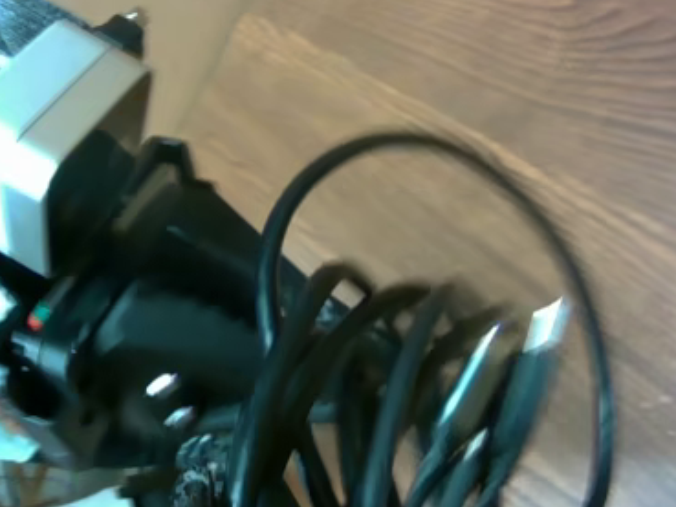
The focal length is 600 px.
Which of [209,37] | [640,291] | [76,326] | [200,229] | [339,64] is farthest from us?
[209,37]

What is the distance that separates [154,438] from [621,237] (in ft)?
1.156

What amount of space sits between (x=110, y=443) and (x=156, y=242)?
6.7cm

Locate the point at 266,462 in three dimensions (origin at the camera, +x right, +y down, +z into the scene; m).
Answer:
(-0.010, 0.030, 0.083)

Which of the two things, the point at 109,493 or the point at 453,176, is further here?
the point at 453,176

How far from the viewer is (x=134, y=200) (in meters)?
0.172

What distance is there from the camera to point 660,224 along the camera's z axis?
1.359 feet

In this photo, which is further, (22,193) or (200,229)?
(200,229)

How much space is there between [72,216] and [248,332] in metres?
0.056

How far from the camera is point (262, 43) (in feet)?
2.569

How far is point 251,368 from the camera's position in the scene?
160mm

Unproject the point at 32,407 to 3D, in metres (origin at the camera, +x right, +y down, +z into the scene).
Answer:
(-0.083, 0.042, 0.149)

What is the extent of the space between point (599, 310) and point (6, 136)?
1.303ft

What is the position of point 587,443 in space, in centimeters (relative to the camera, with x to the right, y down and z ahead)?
(15.8, 12.3, 40.3)

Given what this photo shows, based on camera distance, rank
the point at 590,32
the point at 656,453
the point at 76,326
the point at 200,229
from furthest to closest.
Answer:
1. the point at 590,32
2. the point at 656,453
3. the point at 200,229
4. the point at 76,326

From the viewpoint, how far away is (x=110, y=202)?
0.155 m

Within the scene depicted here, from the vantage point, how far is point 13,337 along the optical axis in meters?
0.145

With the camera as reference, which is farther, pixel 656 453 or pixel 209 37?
pixel 209 37

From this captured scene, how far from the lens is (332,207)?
616mm

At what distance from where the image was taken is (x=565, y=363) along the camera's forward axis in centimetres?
42.5

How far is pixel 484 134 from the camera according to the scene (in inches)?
20.51

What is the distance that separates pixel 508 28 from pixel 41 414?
50.0cm

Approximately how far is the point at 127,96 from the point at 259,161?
60.1cm
